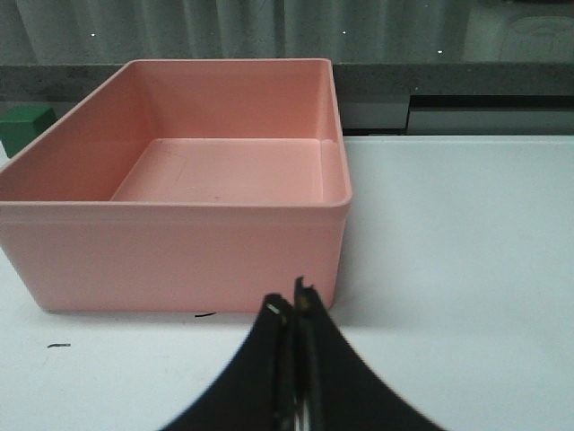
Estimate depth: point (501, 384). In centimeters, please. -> 27.4 cm
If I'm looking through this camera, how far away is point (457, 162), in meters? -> 0.517 m
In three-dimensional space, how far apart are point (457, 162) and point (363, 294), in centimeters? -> 25.5 cm
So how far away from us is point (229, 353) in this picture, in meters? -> 0.297 m
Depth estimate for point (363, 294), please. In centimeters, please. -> 34.1 cm
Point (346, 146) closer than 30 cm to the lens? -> No
